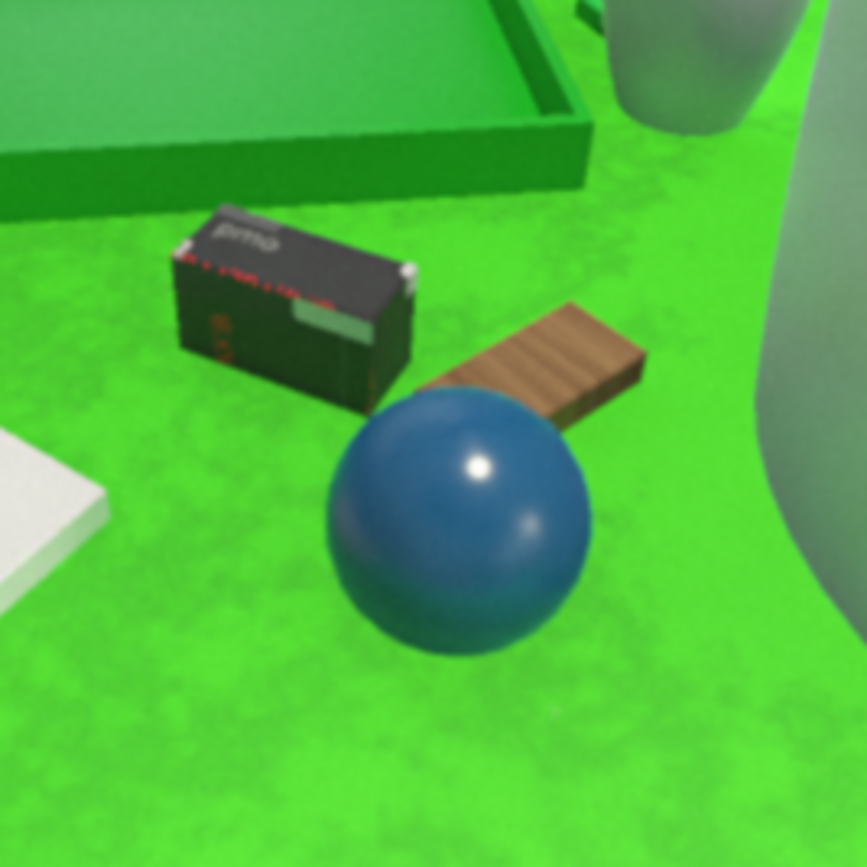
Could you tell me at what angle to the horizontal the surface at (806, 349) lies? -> About 86°.
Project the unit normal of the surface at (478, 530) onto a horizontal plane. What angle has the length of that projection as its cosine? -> About 44°.
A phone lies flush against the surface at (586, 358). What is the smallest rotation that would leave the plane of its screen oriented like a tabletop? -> About 0°.
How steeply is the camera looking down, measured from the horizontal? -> About 45°.
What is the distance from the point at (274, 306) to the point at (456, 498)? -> About 4 in.
